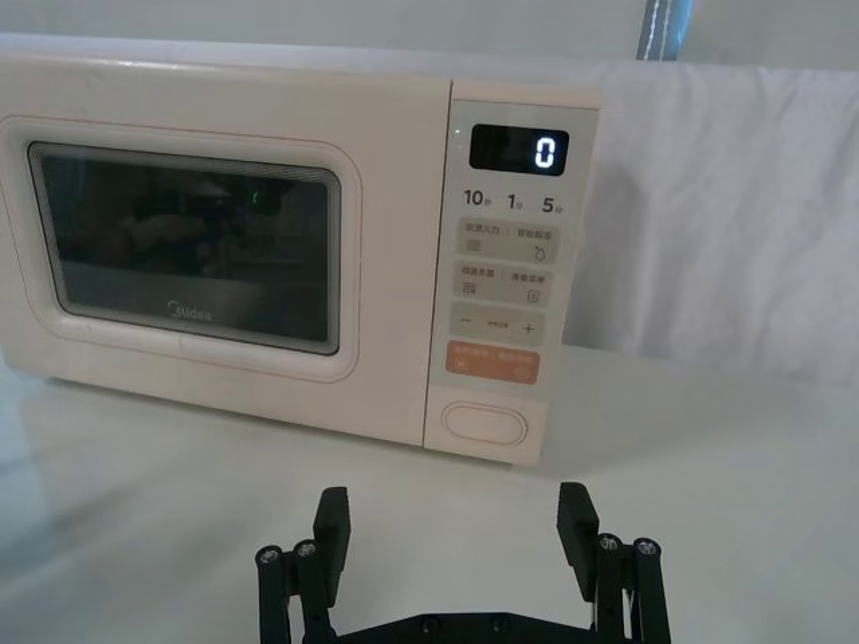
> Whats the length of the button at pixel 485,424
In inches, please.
It's about 2.3 in long.
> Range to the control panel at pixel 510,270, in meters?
I'd estimate 0.313 m.
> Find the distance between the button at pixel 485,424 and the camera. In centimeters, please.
Roughly 35.5 cm from the viewpoint.
